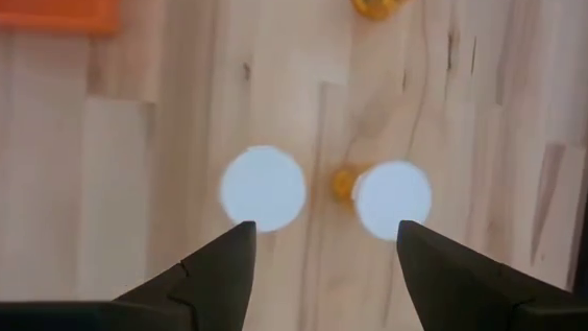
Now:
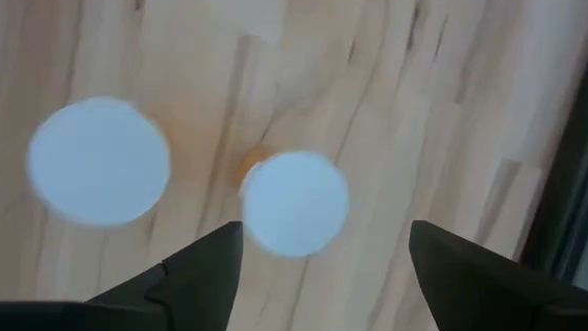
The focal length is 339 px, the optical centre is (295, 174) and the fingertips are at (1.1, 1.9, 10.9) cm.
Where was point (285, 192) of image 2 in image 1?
[386, 193]
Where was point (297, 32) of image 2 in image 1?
[361, 72]
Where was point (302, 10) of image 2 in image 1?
[362, 55]
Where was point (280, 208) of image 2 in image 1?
[385, 205]
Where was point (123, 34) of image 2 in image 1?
[239, 100]
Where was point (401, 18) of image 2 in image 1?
[439, 48]
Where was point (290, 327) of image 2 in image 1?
[387, 311]
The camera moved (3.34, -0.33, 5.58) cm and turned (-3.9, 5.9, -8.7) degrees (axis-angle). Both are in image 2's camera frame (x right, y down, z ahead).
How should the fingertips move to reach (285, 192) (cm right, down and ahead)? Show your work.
Match in image 1: (386, 193)
Lens distortion: small
With the camera's turn undone = (386, 193) rotated by (3.9, -5.9, 8.7) degrees = (347, 180)
Disparity in x = 347 - 285 = 62 px
Pixels from centre = 347 - 295 = 52 px
Depth = (focal length · move right - pixels from centre · move ahead) / disparity = (339 · 3.34 - 52 · 5.58) / 62 = (1132.26 - 290.16) / 62 = 842.1 / 62 = 13.6 cm
Right of the camera = (x - centre x) · depth / focal length = (285 - 295) · 13.6 / 339 = -0.4 cm
Down from the camera = (y - centre y) · depth / focal length = (192 - 174) · 13.6 / 339 = 0.7 cm
Offset = (right, down, depth) - fingertips = (-0.4, 0.7, 13.6) - (1.1, 1.9, 10.9) = (-1.5, -1.2, 2.7) cm
If I closed now, would that point be between the fingertips? no
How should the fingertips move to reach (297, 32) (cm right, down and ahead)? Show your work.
Match in image 1: (361, 72)
Lens distortion: small
With the camera's turn undone = (361, 72) rotated by (3.9, -5.9, 8.7) degrees = (343, 57)
Disparity in x = 343 - 297 = 46 px
Pixels from centre = 343 - 295 = 48 px
Depth = (focal length · move right - pixels from centre · move ahead) / disparity = (339 · 3.34 - 48 · 5.58) / 46 = (1132.26 - 267.84) / 46 = 864.42 / 46 = 18.8 cm
Right of the camera = (x - centre x) · depth / focal length = (297 - 295) · 18.8 / 339 = 0.1 cm
Down from the camera = (y - centre y) · depth / focal length = (32 - 174) · 18.8 / 339 = -7.9 cm
Offset = (right, down, depth) - fingertips = (0.1, -7.9, 18.8) - (1.1, 1.9, 10.9) = (-1.0, -9.8, 7.9) cm
If I closed now, would that point be between the fingertips? no
